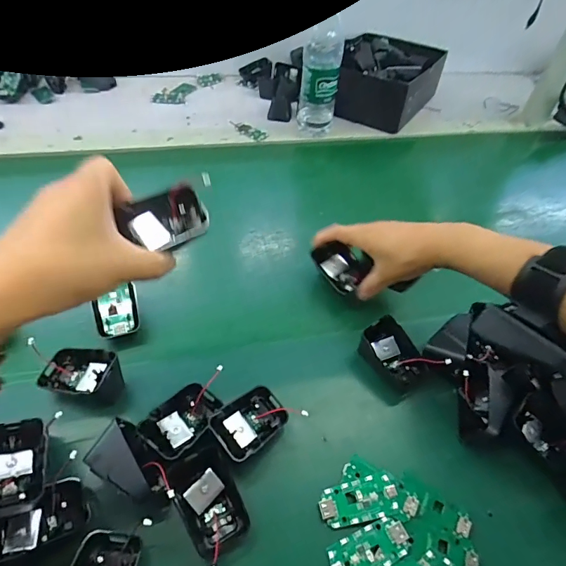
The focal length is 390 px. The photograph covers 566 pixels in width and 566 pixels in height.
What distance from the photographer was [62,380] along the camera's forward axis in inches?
14.30

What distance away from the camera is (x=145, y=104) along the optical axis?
75.4cm

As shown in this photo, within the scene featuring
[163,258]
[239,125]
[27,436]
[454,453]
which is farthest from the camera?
[239,125]

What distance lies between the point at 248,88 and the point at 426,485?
782mm

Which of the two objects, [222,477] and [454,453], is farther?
[454,453]

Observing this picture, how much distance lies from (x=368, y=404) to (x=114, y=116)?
656mm

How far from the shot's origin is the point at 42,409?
1.190 feet

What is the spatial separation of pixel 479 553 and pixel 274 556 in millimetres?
163

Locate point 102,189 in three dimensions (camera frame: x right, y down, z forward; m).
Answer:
(-0.112, -0.059, 0.246)

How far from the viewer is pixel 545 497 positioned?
334mm

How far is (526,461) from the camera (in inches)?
13.71

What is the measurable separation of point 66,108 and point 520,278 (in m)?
0.78

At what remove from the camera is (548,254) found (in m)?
0.31

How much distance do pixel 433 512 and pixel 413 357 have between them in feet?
0.45

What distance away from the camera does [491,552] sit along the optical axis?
0.31 m

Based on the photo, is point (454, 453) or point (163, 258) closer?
point (163, 258)

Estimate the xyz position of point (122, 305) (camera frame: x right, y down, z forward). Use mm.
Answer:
(-169, 23, 416)

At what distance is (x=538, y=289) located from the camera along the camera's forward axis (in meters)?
0.31

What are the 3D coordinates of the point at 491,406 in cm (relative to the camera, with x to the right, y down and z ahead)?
(18.8, 11.1, 35.7)

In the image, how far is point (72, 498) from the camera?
1.020ft

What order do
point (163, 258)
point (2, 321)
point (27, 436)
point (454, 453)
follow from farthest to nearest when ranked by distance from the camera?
1. point (454, 453)
2. point (27, 436)
3. point (163, 258)
4. point (2, 321)

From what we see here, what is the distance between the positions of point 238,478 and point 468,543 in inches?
7.57

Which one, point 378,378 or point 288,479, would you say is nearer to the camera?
point 288,479
